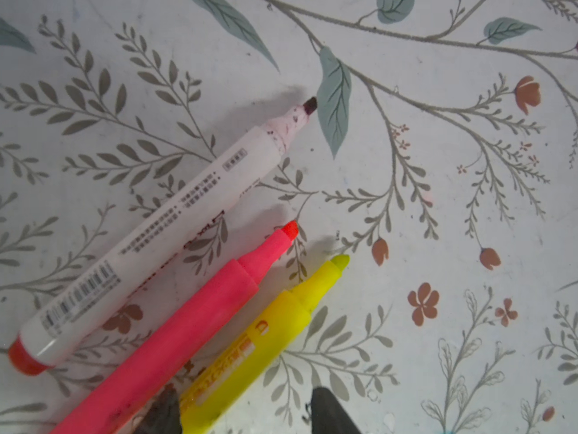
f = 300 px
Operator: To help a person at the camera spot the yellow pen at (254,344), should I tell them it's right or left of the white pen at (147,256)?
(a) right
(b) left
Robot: (a)
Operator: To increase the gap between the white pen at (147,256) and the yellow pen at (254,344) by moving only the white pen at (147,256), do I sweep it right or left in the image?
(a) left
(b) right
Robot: (a)
